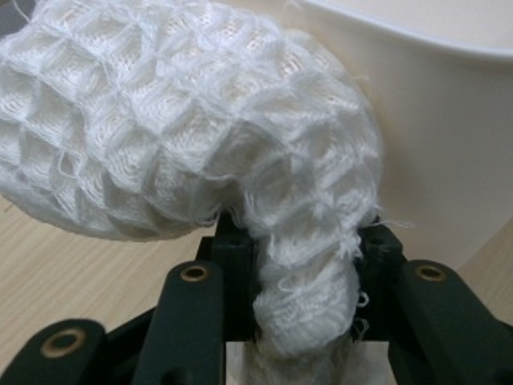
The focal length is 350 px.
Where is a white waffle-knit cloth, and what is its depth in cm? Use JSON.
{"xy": [164, 137], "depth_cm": 7.5}
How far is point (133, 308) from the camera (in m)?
0.20
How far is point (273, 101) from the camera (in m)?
0.08
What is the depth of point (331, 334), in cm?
7.5
